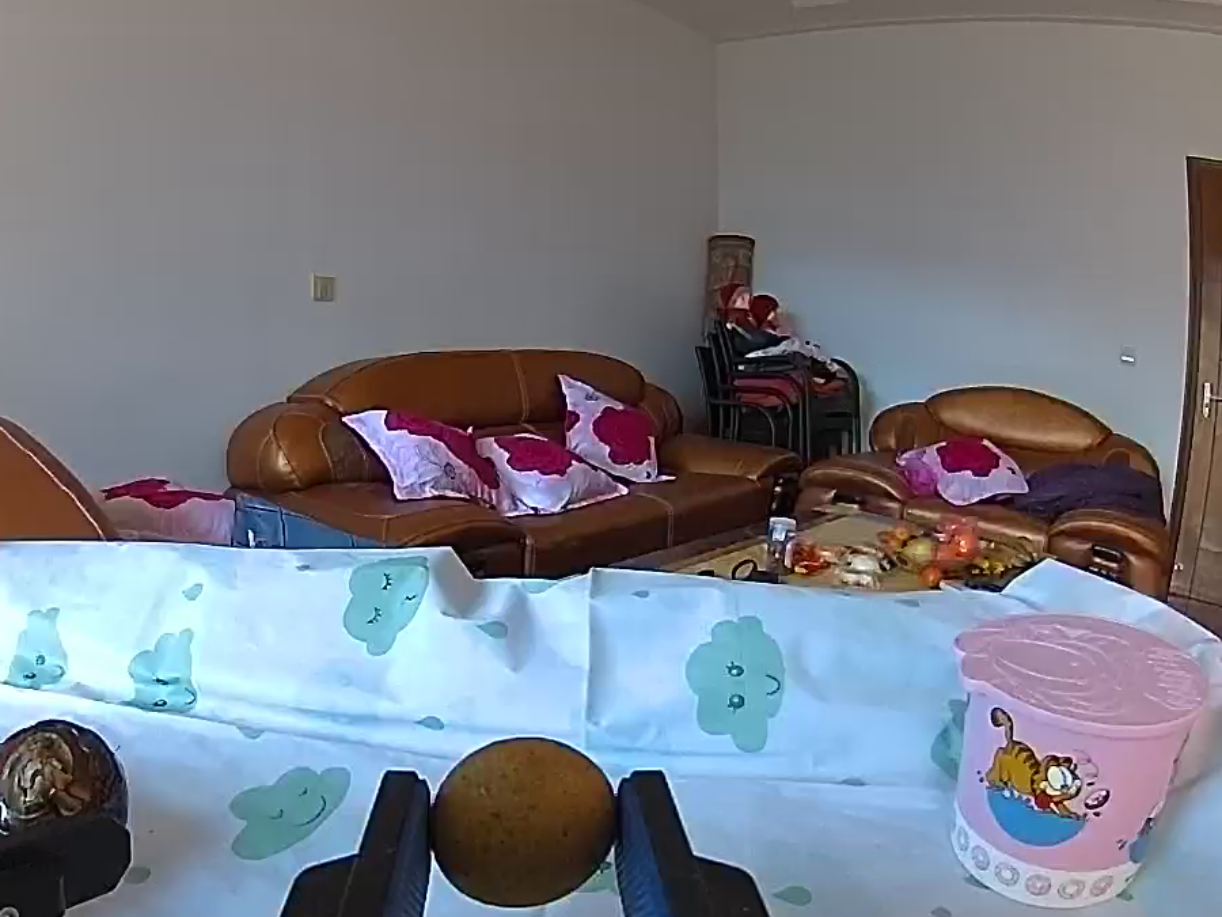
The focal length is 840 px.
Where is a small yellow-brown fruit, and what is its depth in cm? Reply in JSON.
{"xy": [523, 823], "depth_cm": 11.2}
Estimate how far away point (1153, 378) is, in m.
2.901
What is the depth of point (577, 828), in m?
0.112
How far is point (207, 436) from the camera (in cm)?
252.9
